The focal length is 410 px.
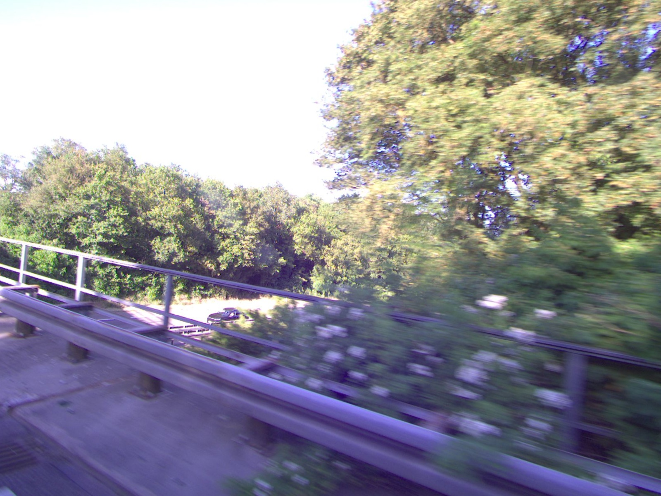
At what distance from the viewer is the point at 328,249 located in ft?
237

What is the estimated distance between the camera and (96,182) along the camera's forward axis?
43.1m

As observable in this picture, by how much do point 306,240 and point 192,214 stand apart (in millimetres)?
22004

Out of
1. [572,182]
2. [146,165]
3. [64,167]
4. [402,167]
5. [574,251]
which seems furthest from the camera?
[146,165]

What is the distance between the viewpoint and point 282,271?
7066 centimetres

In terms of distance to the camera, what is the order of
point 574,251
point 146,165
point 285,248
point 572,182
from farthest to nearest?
1. point 285,248
2. point 146,165
3. point 572,182
4. point 574,251

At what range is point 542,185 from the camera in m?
7.15

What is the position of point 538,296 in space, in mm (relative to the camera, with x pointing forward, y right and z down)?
(5173, 2569, 583)

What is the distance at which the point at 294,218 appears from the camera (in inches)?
2734

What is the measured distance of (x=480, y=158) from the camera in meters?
3.44

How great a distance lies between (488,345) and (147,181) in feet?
167

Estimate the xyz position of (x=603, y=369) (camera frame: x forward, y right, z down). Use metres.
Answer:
(2.91, 1.90, 0.82)

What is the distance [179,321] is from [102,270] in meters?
11.1

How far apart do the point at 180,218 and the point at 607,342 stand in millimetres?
47632

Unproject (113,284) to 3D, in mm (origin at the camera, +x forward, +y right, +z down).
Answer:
(42197, -23081, 3791)

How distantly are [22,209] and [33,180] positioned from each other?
11.8 ft

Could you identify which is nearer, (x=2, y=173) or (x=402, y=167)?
(x=402, y=167)

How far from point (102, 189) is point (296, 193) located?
112 feet

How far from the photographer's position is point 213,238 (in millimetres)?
53946

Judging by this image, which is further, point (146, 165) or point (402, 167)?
point (146, 165)

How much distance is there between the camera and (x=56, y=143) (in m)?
50.6

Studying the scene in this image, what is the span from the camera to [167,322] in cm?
3777

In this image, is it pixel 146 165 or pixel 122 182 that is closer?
pixel 122 182
